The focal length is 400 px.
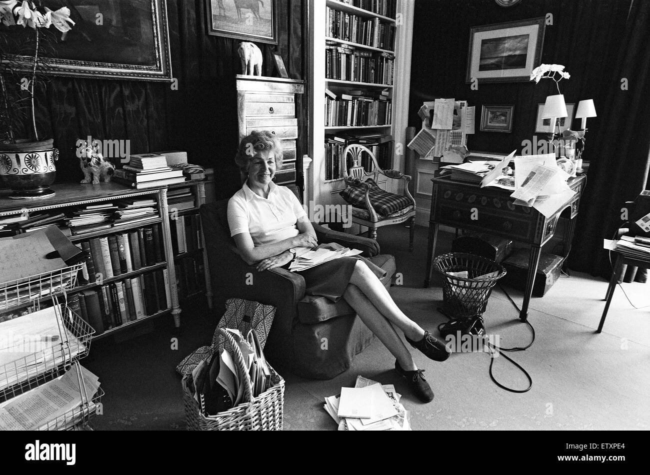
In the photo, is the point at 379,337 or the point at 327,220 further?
the point at 327,220

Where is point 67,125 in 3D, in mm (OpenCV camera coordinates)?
(-1426, -620, 2199)

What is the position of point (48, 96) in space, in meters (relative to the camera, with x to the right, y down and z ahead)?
(-1.46, -0.75, 2.11)

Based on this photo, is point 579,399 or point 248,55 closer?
point 579,399

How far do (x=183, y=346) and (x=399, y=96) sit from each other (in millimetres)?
3404

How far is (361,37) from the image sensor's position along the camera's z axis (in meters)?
3.88

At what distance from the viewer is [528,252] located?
3.26 m

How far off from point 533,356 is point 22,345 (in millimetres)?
2433

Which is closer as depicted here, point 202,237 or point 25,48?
point 25,48

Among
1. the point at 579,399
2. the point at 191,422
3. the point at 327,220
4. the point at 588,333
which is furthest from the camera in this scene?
the point at 327,220

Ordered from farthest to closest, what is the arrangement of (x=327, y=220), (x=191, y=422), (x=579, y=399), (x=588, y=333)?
(x=327, y=220) > (x=588, y=333) > (x=579, y=399) > (x=191, y=422)

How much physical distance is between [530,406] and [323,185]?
8.02 feet

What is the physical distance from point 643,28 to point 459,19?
159 centimetres

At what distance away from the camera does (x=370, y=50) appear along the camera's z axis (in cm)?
409

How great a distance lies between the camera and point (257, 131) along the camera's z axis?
7.63ft

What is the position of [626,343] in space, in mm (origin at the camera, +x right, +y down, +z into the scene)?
(1810, 636, 2385)

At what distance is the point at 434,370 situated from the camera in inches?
84.5

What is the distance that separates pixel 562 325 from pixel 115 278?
274 cm

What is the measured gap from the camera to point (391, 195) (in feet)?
12.1

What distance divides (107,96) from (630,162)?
3739mm

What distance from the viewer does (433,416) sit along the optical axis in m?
1.80

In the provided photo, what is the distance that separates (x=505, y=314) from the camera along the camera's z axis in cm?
272

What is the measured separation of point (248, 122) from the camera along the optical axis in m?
2.64
